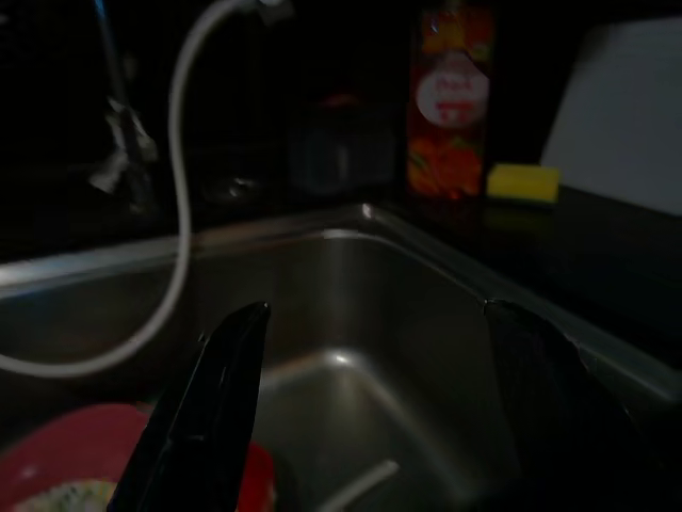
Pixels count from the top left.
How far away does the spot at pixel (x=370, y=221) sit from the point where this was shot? It's about 0.521 metres away.
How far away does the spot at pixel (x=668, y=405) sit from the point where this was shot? It's about 0.229 metres away.
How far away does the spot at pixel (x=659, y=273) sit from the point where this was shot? It's about 0.331 metres away.
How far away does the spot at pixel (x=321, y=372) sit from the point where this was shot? It's about 0.533 metres away.
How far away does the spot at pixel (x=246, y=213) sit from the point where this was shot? It's about 0.493 metres away.
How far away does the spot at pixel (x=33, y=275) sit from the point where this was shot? It's about 0.404 metres away.
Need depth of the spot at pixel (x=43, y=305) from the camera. The camera is 0.408 metres from the spot at pixel (x=43, y=305).
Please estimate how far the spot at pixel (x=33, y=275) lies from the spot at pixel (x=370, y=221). I'd say 0.352 metres.
